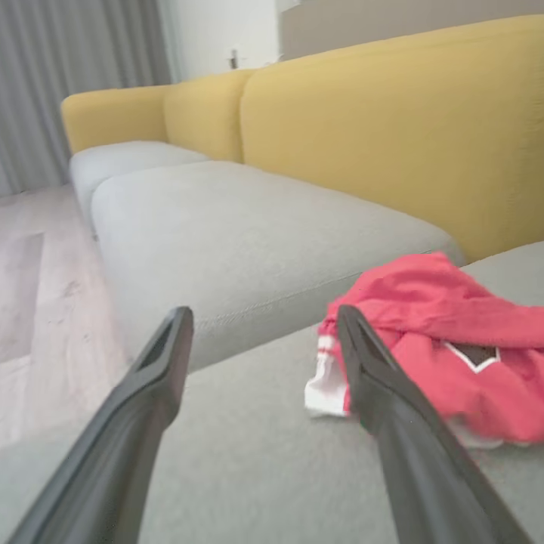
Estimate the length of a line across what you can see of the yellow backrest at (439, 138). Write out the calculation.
Physical size ≈ 42.2 cm
Edge pixels: (422, 34), (457, 240)
Apparent size = √((457 − 422)² + (240 − 34)²) = 209 px
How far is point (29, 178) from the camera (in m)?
2.902
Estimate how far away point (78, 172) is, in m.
1.781
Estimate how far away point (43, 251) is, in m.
1.674
